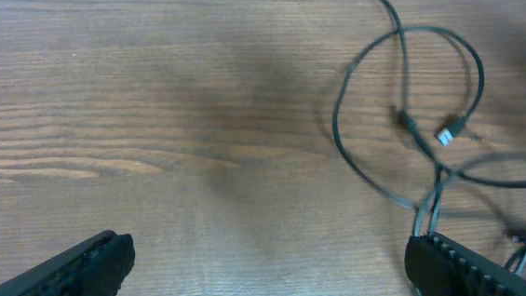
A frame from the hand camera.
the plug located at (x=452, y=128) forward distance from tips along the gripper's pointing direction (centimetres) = 21.5
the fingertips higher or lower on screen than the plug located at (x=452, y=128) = lower
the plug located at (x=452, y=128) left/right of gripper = right
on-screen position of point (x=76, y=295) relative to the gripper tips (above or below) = below
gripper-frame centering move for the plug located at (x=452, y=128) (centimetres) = 18.7 to the right / 5.1 down
